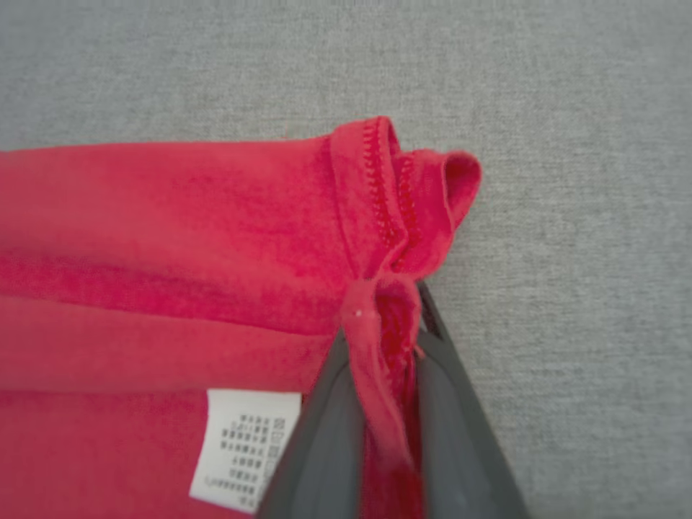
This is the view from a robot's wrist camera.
nearer to lens (the spot at pixel 76,33 / the spot at pixel 230,443): spot at pixel 230,443
nearer to lens (the spot at pixel 213,34 / the white label near 248,447): white label near 248,447
distance from camera to the spot at pixel 301,254 (centimetres): 10.6
